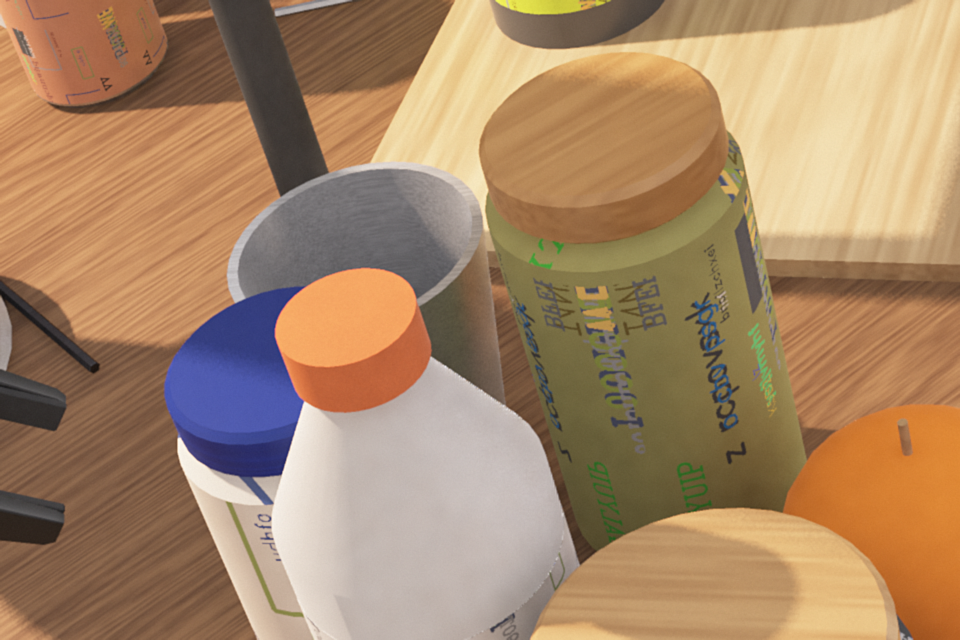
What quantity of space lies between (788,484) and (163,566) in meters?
0.186

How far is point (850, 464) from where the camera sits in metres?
0.601

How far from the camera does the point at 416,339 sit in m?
0.511

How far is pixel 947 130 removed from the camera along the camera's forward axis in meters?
0.779

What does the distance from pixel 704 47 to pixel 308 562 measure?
0.359 metres

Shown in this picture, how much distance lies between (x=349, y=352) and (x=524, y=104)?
0.136 meters

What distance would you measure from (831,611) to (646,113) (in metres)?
0.153

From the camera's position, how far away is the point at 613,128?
1.985 ft

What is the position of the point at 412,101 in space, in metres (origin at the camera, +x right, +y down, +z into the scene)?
(-0.023, -0.075, 0.859)

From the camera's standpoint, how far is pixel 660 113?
1.985 feet

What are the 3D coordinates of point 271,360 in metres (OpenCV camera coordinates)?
(-0.050, 0.010, 0.603)

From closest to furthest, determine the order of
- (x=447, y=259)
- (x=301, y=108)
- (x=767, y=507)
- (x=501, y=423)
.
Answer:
(x=501, y=423) < (x=767, y=507) < (x=447, y=259) < (x=301, y=108)

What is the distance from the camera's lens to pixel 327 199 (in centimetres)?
71.4

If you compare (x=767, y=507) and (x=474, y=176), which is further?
(x=474, y=176)

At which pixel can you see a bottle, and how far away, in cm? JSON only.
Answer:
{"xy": [407, 480], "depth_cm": 51.9}

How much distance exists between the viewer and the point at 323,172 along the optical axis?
785mm

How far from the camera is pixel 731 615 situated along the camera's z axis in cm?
51.0
